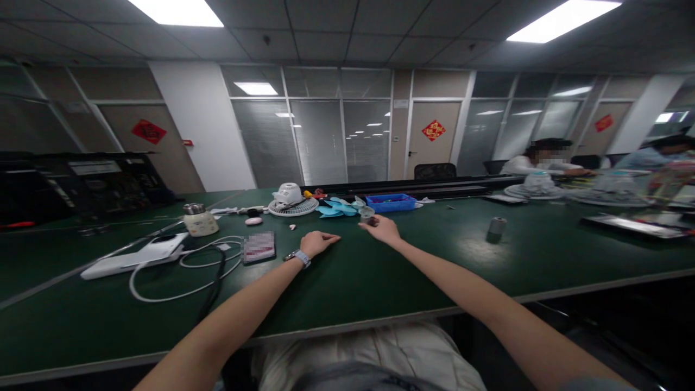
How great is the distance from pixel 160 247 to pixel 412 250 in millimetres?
605

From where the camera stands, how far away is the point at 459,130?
3228mm

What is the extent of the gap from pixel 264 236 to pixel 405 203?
0.558 meters

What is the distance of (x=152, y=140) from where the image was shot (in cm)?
241.9

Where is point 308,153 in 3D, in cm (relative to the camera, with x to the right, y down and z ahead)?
(-80.4, -117.3, 337.2)

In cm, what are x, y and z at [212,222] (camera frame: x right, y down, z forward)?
(-45.4, 11.0, 56.8)

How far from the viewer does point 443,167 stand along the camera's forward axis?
1.676 m

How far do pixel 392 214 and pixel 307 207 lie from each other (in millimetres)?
366

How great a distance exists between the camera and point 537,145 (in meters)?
1.613

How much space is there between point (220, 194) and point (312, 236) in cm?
108.7

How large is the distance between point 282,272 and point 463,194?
0.958 meters

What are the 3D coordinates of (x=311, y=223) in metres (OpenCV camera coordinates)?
(-0.147, 0.134, 0.672)

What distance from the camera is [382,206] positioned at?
2.372ft

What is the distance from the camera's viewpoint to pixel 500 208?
0.759 m

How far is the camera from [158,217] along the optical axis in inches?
29.99

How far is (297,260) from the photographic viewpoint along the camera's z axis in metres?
0.353

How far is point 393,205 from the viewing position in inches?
28.54
